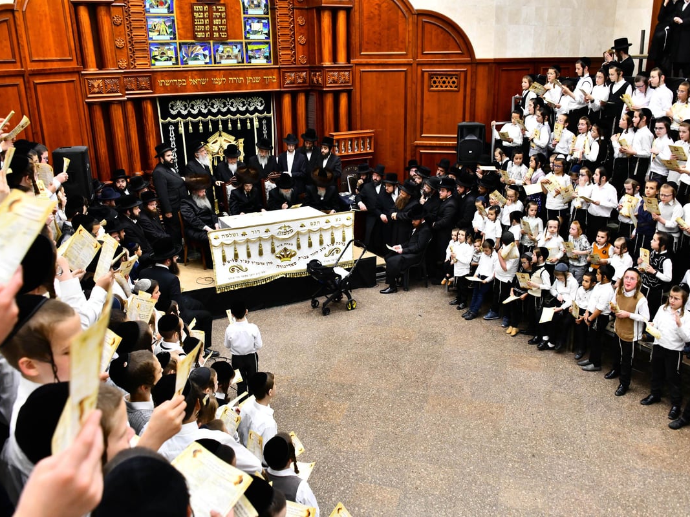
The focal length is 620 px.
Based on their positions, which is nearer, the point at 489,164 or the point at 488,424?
the point at 488,424

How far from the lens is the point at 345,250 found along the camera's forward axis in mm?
10391

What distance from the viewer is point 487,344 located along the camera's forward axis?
8679mm

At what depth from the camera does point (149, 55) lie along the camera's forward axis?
1154 centimetres

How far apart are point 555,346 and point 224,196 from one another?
633cm

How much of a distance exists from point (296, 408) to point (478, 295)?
3.82 m

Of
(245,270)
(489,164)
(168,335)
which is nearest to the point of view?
(168,335)

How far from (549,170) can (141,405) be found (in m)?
8.01

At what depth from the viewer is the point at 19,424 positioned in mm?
1891

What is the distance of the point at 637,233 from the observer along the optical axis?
27.5ft

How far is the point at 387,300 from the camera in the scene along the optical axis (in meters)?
10.3

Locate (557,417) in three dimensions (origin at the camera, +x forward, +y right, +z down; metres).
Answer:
(6.86, 2.35, 1.76)

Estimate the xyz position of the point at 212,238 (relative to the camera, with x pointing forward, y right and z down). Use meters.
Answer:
(9.37, -2.01, -0.30)

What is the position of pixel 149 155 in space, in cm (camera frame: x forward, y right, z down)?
(1199, -381, -201)

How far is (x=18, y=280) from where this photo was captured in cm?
140

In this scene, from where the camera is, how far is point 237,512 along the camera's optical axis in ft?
9.04

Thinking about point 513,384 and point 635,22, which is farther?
point 635,22

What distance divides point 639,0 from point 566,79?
9.96 feet

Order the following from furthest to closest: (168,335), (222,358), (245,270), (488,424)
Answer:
1. (245,270)
2. (222,358)
3. (488,424)
4. (168,335)

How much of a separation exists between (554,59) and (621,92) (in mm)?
3127

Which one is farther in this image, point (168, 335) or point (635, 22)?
point (635, 22)

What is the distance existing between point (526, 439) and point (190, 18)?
9.73m

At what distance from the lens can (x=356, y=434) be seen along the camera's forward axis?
6.63 meters
